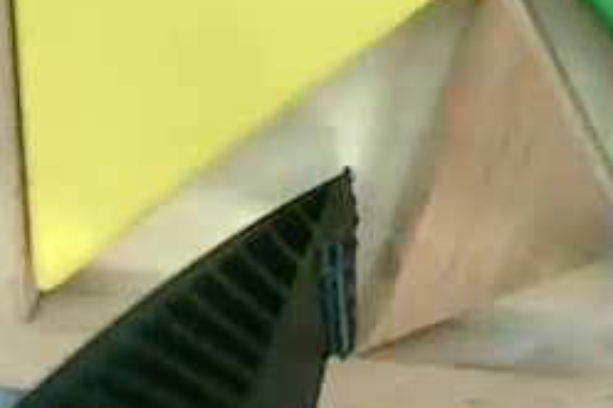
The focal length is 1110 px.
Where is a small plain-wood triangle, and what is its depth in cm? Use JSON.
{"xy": [512, 208], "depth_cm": 11.8}
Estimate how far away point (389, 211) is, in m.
0.125
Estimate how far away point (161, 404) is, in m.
0.093
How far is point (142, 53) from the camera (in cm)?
11.1
